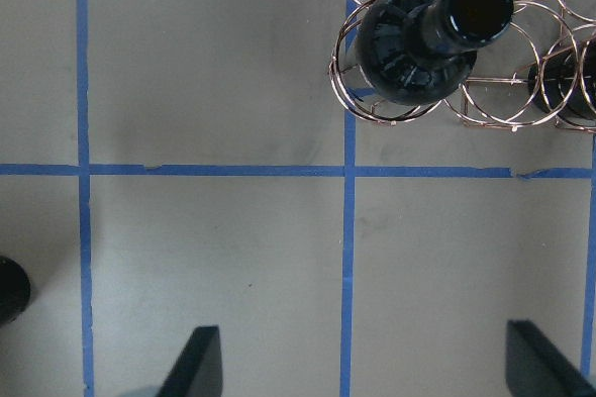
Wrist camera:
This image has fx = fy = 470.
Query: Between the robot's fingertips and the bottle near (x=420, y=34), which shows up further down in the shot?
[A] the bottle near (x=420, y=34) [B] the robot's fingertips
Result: B
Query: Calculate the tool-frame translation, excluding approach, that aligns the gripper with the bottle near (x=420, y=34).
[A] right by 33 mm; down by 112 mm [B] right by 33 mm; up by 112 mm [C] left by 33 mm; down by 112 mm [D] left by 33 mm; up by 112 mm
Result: B
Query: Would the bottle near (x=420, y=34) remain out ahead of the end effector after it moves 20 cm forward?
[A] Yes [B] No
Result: B
